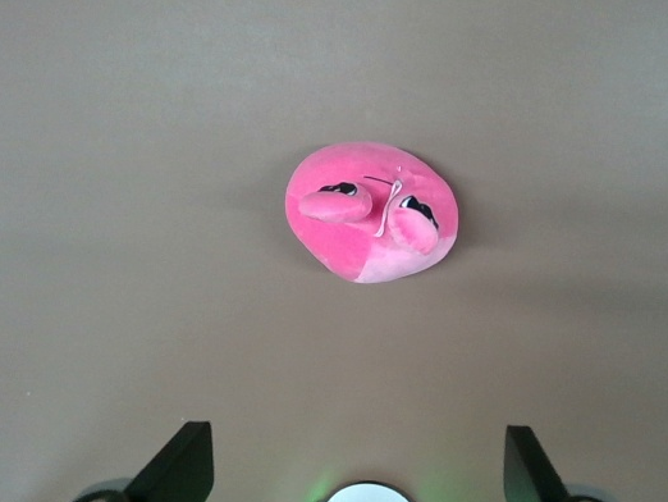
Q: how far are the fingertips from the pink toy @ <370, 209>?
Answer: That's about 29.5 centimeters.
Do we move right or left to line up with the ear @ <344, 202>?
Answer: I'm going with left.
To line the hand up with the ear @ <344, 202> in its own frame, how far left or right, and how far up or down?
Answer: You'd move 2.9 centimeters left and 9.5 centimeters up.
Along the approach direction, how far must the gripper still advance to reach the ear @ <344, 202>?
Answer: Estimated 26.7 centimeters.
